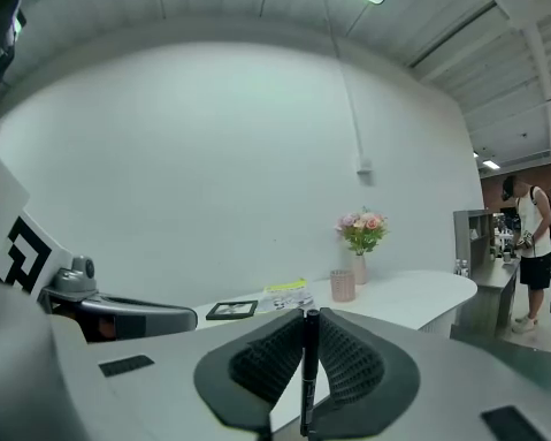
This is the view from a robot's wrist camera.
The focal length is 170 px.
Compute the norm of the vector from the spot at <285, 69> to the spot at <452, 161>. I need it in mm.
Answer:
Approx. 1771 millimeters
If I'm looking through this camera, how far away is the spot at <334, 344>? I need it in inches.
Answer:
Approx. 3.2 inches
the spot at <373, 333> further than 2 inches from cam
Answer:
Yes
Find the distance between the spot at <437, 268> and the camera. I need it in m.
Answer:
Approx. 0.997 meters
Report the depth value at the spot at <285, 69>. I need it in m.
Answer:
Approx. 0.882 meters
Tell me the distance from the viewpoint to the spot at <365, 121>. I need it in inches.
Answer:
Approx. 37.5 inches
